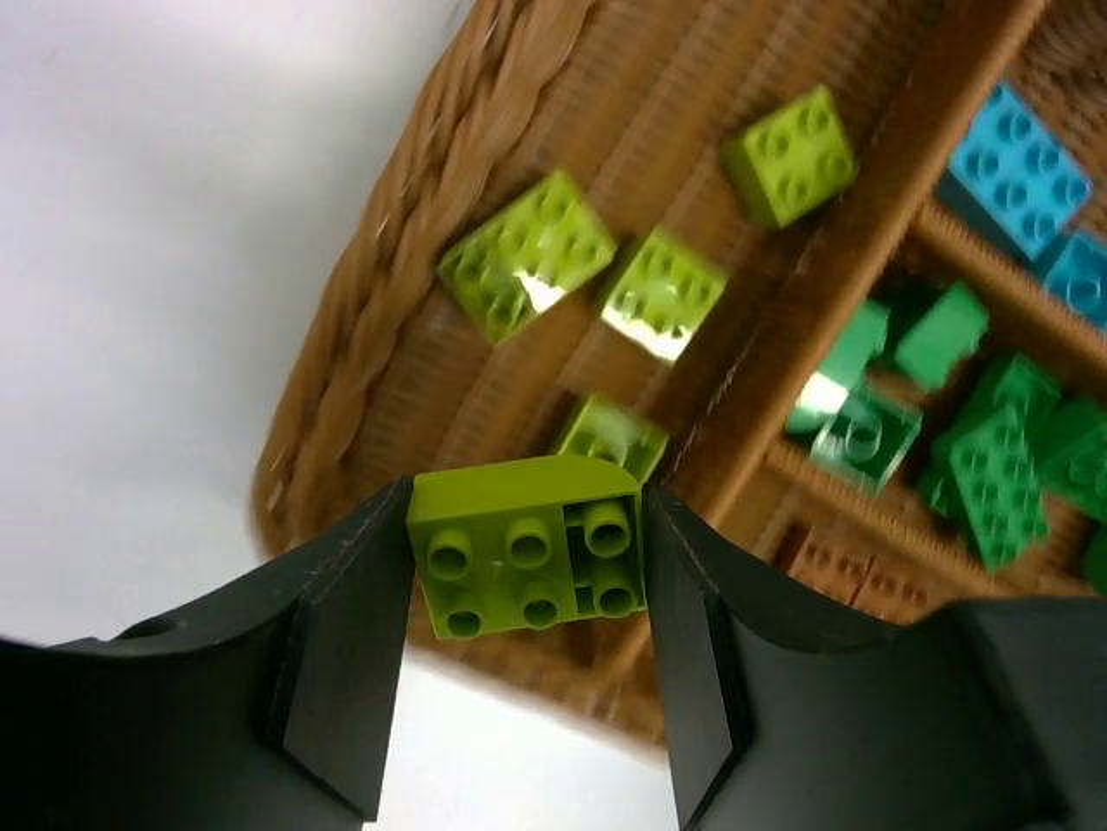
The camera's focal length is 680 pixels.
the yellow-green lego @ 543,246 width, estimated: 3 cm
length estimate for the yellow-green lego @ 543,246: 5 cm
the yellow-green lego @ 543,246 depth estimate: 22 cm
